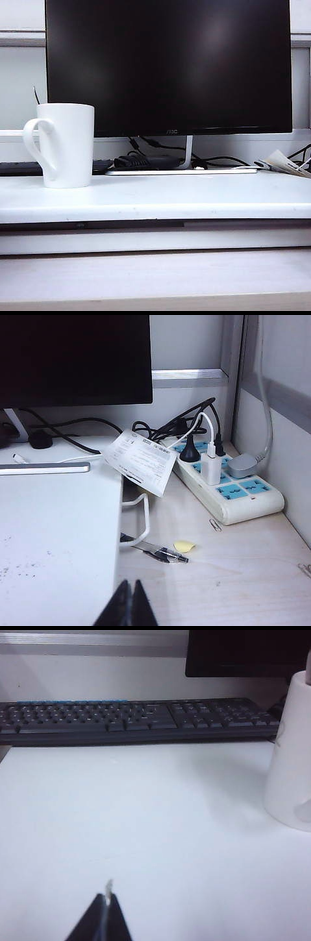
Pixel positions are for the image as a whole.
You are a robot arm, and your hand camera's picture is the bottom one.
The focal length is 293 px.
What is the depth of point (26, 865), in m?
0.227
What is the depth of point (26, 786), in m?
0.315
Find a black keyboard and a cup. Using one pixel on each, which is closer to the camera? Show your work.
Black keyboard: at (118, 720), depth ≈ 41.2 cm
Cup: at (306, 753), depth ≈ 23.9 cm
Depths: 23.9 < 41.2
Closer to the camera: cup
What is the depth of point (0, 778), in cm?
32.8
